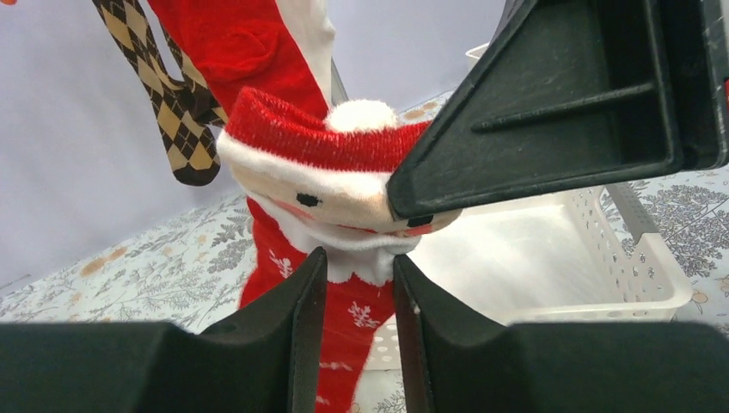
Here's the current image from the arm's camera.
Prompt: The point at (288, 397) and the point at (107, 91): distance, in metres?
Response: 0.630 metres

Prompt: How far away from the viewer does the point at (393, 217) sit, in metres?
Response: 0.121 metres

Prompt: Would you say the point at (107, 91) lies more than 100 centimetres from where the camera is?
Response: No

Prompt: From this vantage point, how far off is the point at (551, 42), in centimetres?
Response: 11.0 centimetres

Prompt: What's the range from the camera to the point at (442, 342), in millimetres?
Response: 65 millimetres

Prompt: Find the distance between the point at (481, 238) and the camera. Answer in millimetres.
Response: 414 millimetres

